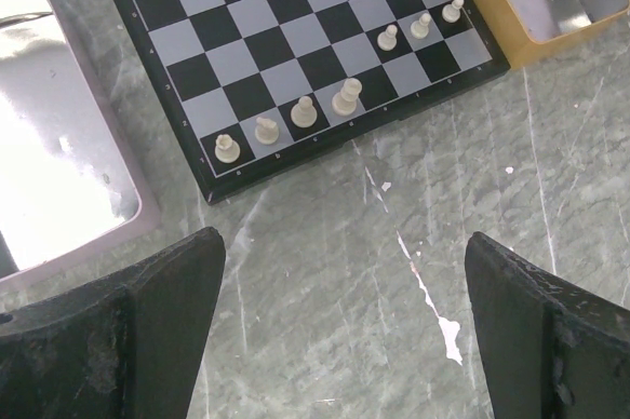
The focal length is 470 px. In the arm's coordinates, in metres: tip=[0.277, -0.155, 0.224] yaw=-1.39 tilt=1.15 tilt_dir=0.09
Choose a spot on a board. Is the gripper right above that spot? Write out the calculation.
Board: pixel (259, 1)
Spot straight below the gripper: (300, 276)
Offset right in the image ~ -0.044 m
Offset up in the image ~ 0.219 m
Image right, in the arm's axes = (cos(yaw), sin(yaw)) = (cos(-1.39), sin(-1.39)) = (0.180, -0.984)
Image up, in the arm's axes = (-sin(yaw), cos(yaw)) = (0.984, 0.180)
Move = offset right * image right + offset up * image up = -0.044 * (0.180, -0.984) + 0.219 * (0.984, 0.180) = (0.208, 0.083) m
Target = tip + move = (0.277, -0.155) + (0.208, 0.083) = (0.485, -0.072) m
Length of the move = sqrt(0.208**2 + 0.083**2) = 0.224 m
Lined up (within 0.02 m)? 0.224 >= 0.02, so no
